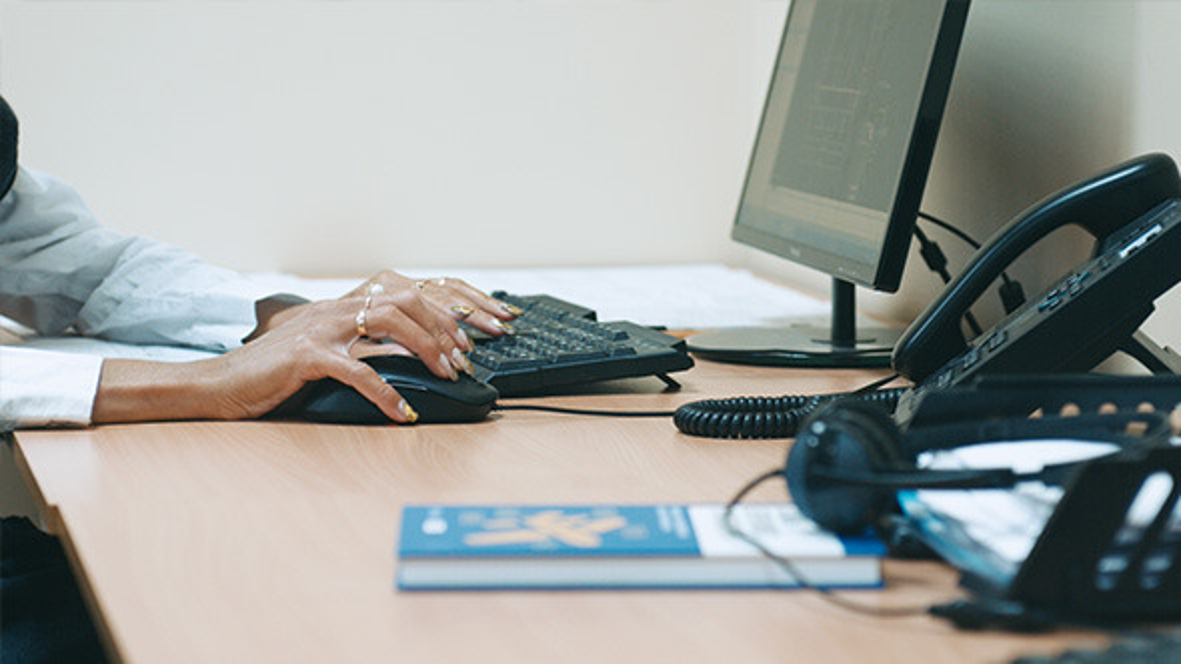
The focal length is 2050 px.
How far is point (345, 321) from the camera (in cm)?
113.5
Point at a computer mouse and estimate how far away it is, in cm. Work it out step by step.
Location: (411, 389)
Endpoints: (303, 401), (499, 395)
Span in the image = sqrt((499 - 303)^2 + (401 - 395)^2) = 196 px
Actual span ≈ 10.6 cm
Distance from the camera = focal length * actual span / span in the image = 2050 * 10.6 / 196 = 110.9 cm
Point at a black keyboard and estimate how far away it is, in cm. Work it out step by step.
Location: (571, 349)
Endpoints: (475, 349), (687, 353)
Span in the image = sqrt((687 - 475)^2 + (353 - 349)^2) = 212 px
Actual span ≈ 12.5 cm
Distance from the camera = focal length * actual span / span in the image = 2050 * 12.5 / 212 = 120.9 cm
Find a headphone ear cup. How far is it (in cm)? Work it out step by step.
Location: (843, 453)
Endpoints: (823, 527), (863, 403)
Span in the image = sqrt((863 - 823)^2 + (527 - 403)^2) = 130 px
Actual span ≈ 5.3 cm
Distance from the camera = focal length * actual span / span in the image = 2050 * 5.3 / 130 = 83.6 cm
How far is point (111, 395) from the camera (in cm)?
112.2
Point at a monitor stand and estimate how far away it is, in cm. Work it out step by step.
Location: (803, 341)
Endpoints: (689, 349), (899, 335)
Span in the image = sqrt((899 - 689)^2 + (349 - 335)^2) = 210 px
Actual span ≈ 14.0 cm
Distance from the camera = focal length * actual span / span in the image = 2050 * 14.0 / 210 = 136.7 cm
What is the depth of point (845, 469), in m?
0.834
